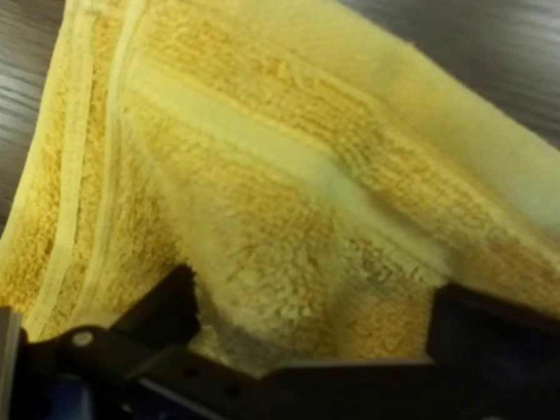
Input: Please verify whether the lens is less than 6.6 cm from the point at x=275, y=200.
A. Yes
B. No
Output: B
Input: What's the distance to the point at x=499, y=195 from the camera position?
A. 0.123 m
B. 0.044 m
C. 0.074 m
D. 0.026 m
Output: A
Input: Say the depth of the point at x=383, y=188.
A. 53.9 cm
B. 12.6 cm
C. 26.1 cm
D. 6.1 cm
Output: B
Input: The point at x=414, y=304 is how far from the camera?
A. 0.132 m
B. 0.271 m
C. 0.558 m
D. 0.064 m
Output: A
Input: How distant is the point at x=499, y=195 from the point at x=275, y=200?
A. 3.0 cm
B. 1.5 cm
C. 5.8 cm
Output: C
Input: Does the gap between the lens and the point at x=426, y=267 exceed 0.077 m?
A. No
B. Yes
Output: B
